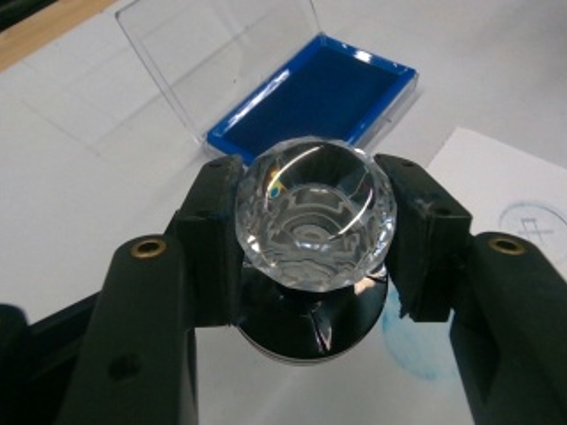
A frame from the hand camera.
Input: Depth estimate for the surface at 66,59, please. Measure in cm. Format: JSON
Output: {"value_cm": 33.9}
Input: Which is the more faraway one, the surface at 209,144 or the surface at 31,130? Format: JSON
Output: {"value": "surface at 31,130"}
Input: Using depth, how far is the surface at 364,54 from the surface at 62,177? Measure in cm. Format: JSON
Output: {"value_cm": 23.2}
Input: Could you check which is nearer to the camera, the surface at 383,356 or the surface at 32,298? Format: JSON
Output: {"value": "surface at 383,356"}
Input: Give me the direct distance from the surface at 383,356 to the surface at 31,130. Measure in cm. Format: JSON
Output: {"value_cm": 29.5}
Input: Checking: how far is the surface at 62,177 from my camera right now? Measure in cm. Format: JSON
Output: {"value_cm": 26.4}
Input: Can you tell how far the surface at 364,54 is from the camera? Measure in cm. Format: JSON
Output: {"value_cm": 28.5}
